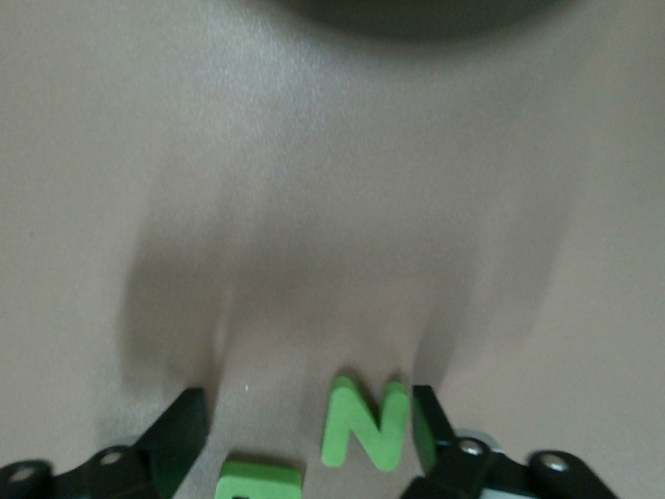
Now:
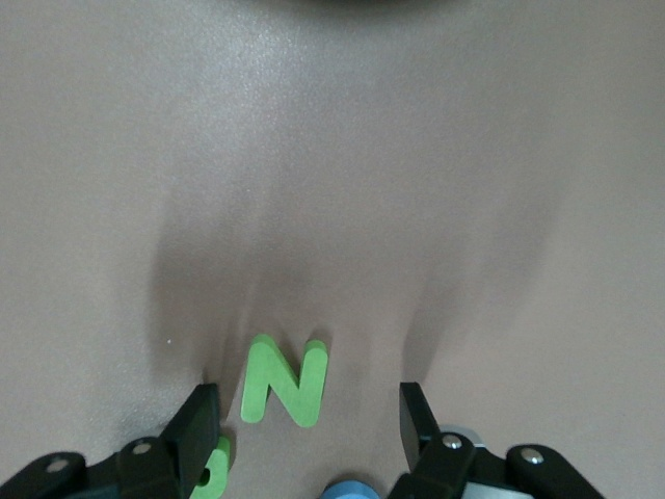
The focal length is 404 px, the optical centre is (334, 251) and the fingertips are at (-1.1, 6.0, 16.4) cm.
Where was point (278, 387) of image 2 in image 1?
[359, 432]
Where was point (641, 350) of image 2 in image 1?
out of view
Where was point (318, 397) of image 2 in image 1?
[401, 442]
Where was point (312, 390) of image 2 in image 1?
[393, 434]
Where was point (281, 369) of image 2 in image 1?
[364, 415]
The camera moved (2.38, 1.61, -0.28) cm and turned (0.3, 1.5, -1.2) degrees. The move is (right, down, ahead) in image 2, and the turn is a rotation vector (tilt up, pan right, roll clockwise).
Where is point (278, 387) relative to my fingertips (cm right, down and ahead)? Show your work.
In image 1: (359, 432)
Lens distortion: small
With the camera's turn undone = (359, 432) rotated by (-0.3, -1.5, 1.2) degrees = (345, 435)
Disparity in x = 345 − 278 = 67 px
Pixels from centre = 345 − 334 = 11 px
Depth = (focal length × move right − pixels from centre × move ahead) / disparity = (404 × 2.38 − 11 × (-0.28)) / 67 = (961.52 − (-3.08)) / 67 = 964.6 / 67 = 14.4 cm
Right of the camera = (x − centre x) × depth / focal length = (278 − 334) × 14.4 / 404 = -2.0 cm
Down from the camera = (y − centre y) × depth / focal length = (387 − 251) × 14.4 / 404 = 4.8 cm
Offset = (right, down, depth) − fingertips = (-2.0, 4.8, 14.4) − (-1.1, 6.0, 16.4) = (-0.9, -1.2, -2.0) cm
Between the fingers? maybe
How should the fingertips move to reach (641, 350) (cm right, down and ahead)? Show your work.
In image 1: out of view, so can't triangulate
Estimated depth ≈ 17.6 cm
Right of the camera ≈ 13.6 cm
Down from the camera ≈ 4.4 cm
Offset = (right, down, depth) − fingertips = (13.6, 4.4, 17.6) − (-1.1, 6.0, 16.4) = (14.7, -1.6, 1.2) cm
Between the fingers? no
